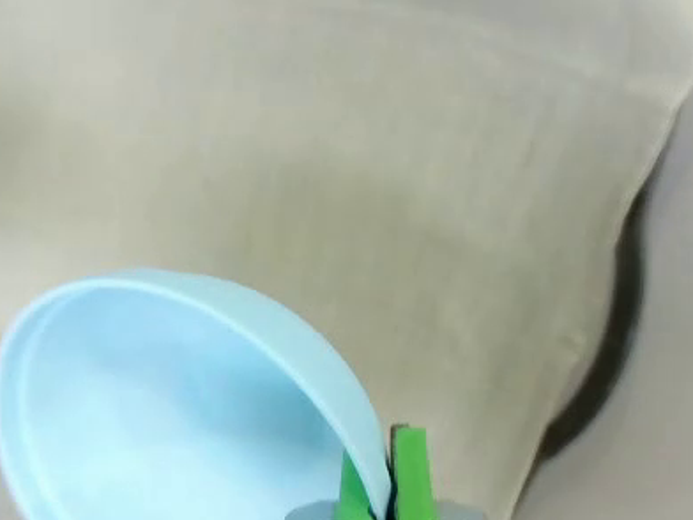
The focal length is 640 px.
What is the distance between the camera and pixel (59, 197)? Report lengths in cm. 30.1 centimeters
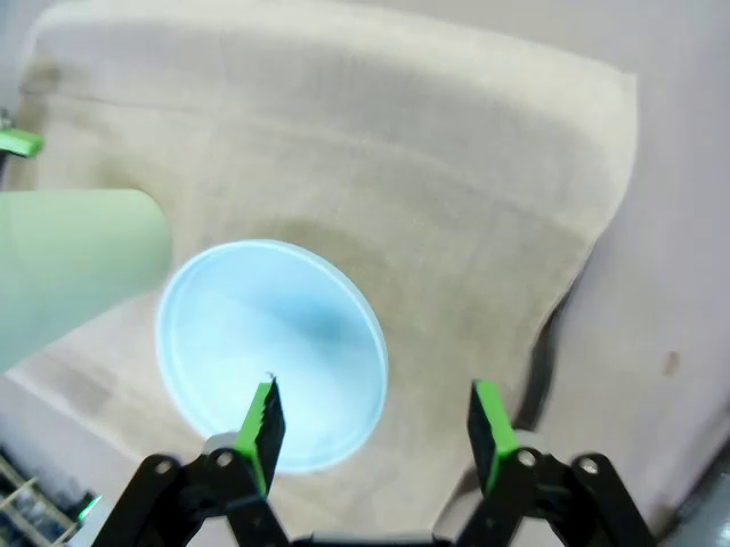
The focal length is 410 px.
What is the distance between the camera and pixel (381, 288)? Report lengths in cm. 20.9 centimeters
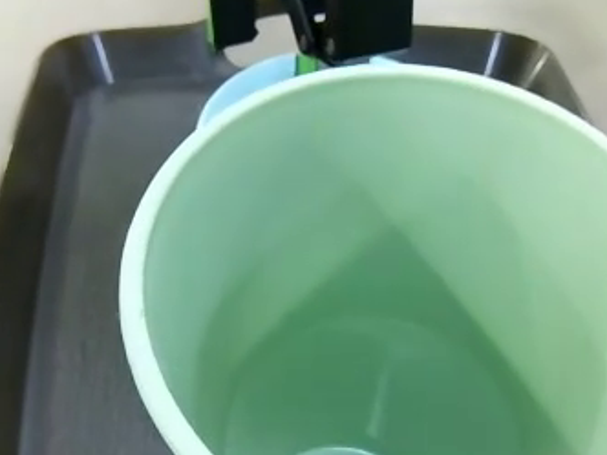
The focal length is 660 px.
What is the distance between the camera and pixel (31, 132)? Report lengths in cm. 31.1 centimeters
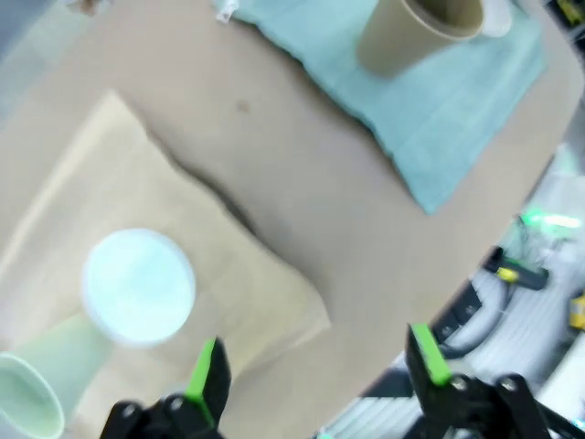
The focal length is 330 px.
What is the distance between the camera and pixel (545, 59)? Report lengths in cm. 40.4 centimeters
